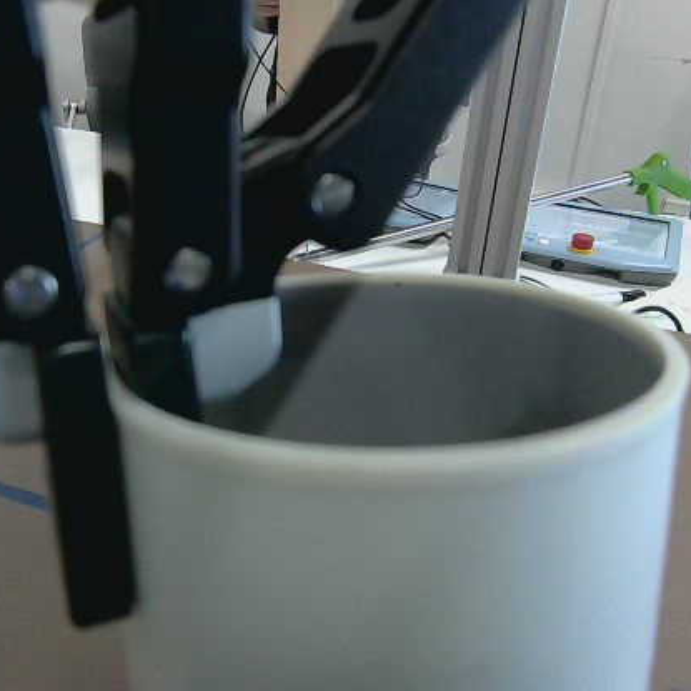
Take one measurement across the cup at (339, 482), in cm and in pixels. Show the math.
Actual size ~ 7.5 cm
Edge pixels: (127, 482), (671, 482)
Size in pixels = 671 - 127 = 544 px
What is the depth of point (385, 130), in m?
0.105
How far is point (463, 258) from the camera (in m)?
0.689
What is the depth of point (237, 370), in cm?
11.5
